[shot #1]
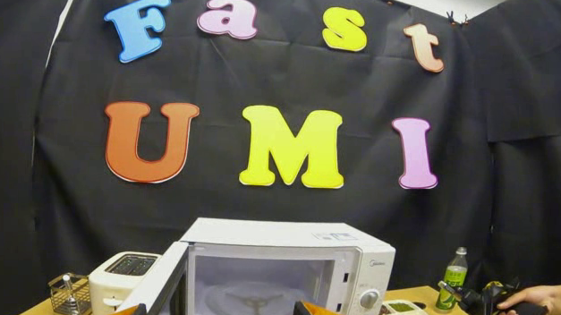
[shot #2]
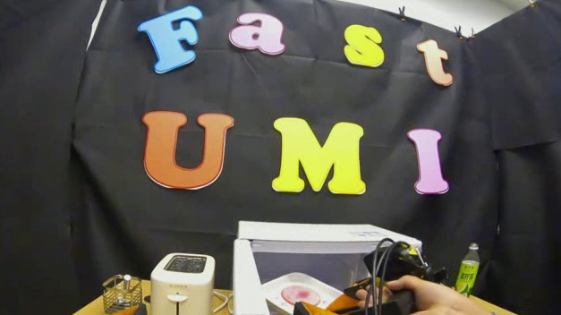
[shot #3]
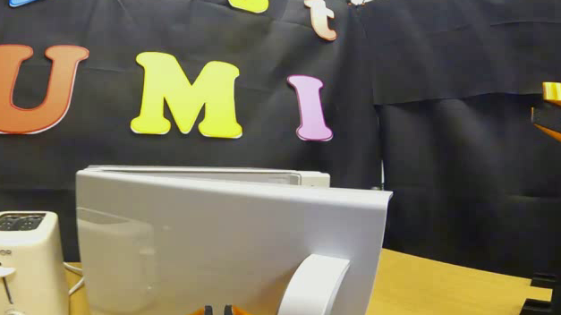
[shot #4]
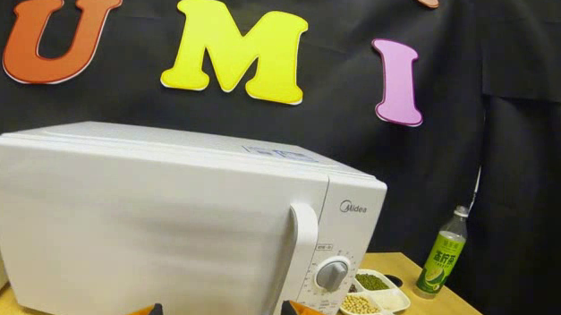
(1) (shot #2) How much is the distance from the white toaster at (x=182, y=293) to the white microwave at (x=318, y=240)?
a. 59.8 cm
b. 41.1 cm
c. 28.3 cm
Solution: c
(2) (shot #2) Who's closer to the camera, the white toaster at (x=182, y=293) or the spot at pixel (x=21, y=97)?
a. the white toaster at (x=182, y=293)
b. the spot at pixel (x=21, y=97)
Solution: a
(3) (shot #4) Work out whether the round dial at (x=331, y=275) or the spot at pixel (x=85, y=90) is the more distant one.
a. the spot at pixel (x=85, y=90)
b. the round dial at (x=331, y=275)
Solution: a
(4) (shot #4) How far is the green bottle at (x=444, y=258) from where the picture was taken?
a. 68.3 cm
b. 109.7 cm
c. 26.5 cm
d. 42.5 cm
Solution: d
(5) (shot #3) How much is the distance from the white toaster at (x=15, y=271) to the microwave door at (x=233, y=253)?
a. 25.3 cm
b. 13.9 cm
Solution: a
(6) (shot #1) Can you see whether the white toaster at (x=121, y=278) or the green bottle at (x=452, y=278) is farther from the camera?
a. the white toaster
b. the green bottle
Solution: b
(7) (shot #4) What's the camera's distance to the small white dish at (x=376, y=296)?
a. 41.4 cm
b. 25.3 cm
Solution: a
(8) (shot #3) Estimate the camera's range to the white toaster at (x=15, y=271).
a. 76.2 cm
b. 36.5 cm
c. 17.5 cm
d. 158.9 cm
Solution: c
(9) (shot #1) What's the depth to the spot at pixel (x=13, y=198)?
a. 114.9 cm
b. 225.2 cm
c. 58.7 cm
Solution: c
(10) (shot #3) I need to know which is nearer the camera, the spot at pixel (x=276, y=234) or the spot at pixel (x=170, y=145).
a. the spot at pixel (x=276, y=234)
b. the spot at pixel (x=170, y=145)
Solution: a
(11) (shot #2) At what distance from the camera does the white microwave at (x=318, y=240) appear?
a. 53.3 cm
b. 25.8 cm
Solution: a
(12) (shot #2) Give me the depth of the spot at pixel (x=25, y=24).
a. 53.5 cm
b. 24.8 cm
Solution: a
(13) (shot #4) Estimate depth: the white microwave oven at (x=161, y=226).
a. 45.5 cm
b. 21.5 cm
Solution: b
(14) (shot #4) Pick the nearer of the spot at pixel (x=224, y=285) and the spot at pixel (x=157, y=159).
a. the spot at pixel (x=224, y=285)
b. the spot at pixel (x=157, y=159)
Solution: b
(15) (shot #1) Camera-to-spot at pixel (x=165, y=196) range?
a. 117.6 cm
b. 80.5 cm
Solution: b
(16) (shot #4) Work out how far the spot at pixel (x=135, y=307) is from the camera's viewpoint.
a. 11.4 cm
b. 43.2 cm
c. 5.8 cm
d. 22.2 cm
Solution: d
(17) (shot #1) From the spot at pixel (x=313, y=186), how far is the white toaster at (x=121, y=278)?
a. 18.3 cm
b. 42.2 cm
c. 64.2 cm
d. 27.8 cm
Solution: c
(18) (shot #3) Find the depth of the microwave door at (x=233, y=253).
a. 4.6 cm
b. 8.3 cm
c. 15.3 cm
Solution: c
